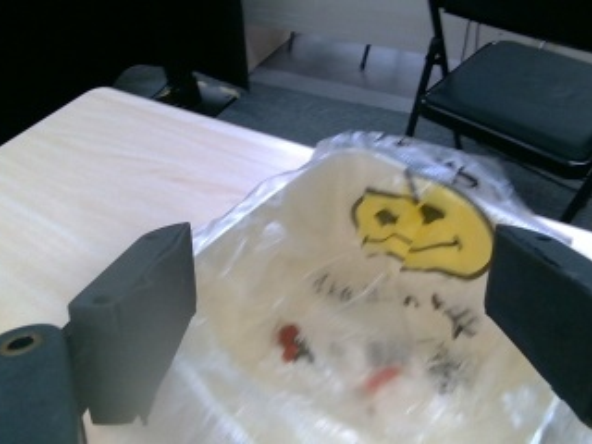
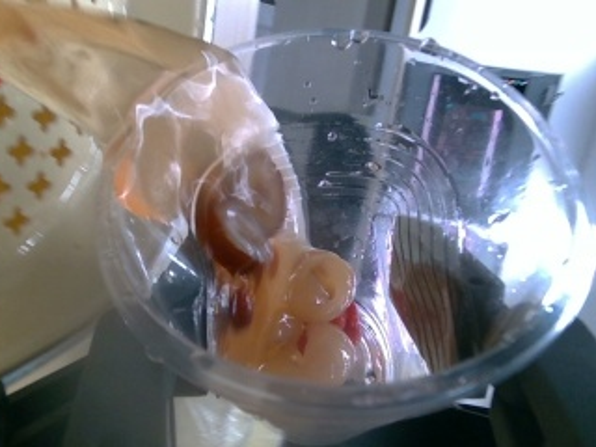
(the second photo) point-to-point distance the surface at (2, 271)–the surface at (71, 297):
59 millimeters
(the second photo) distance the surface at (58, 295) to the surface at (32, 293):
21 millimeters
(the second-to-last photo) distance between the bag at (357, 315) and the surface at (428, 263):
82 millimeters
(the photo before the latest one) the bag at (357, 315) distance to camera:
310 millimeters
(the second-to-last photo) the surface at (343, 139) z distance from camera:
239 millimeters
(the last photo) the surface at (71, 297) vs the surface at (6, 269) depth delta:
50 millimeters
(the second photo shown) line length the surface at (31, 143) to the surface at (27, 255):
66 millimeters
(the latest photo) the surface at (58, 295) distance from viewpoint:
259 millimeters
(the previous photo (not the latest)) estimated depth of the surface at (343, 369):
294 millimeters
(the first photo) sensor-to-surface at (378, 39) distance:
1613 millimeters
